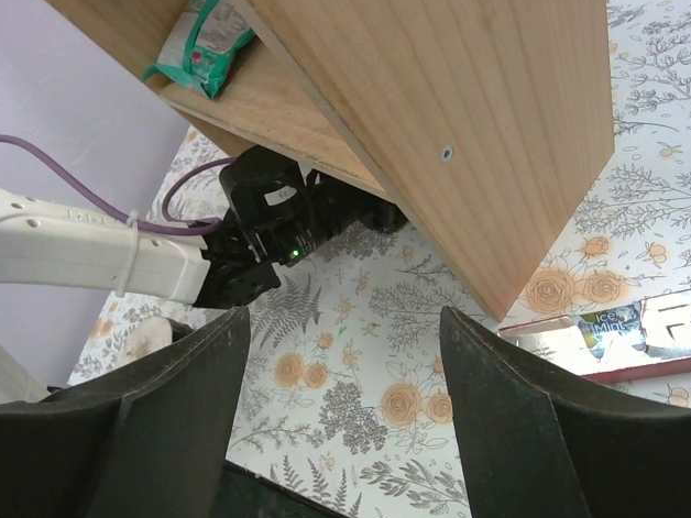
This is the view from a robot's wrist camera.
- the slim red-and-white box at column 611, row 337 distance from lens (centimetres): 30.7
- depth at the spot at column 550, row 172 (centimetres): 33.4
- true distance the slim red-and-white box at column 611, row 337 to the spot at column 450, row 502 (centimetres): 18.3
